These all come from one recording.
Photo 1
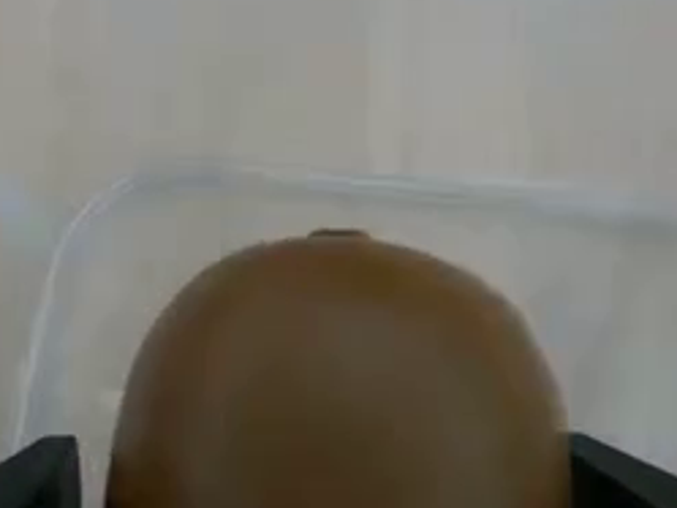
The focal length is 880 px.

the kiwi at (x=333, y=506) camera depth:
3 inches.
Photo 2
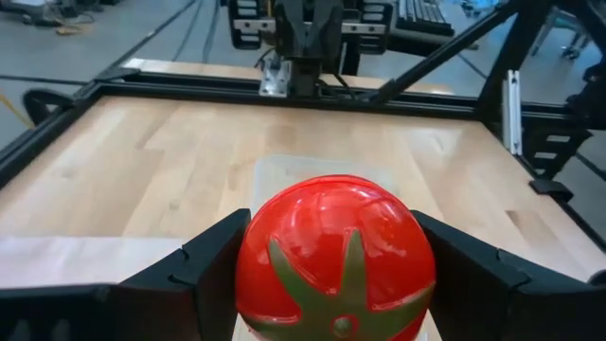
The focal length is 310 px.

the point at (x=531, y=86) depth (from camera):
101 inches.
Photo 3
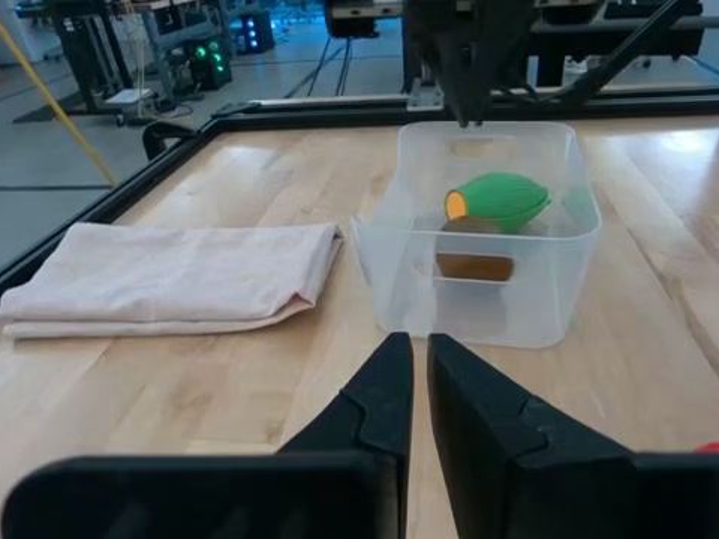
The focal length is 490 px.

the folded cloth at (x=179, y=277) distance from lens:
15 inches.
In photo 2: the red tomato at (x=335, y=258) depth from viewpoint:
3 inches.
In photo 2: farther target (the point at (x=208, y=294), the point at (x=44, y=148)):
The point at (x=44, y=148).
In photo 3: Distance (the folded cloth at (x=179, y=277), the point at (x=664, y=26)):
24 inches.
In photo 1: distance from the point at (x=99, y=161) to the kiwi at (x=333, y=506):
3 inches.
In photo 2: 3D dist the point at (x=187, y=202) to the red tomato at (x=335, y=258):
13 inches.
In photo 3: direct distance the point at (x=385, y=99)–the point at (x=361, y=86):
105 inches.
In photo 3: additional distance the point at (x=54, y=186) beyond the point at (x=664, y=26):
88 inches.
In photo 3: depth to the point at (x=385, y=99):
29 inches.
